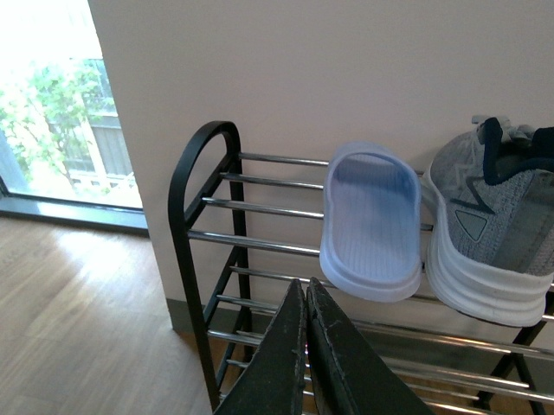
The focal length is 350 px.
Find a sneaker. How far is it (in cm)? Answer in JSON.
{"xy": [487, 189], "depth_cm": 23.7}
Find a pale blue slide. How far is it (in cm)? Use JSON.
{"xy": [370, 258], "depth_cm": 27.8}
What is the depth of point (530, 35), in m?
0.37
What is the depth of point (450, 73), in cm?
40.5
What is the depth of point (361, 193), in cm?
36.9
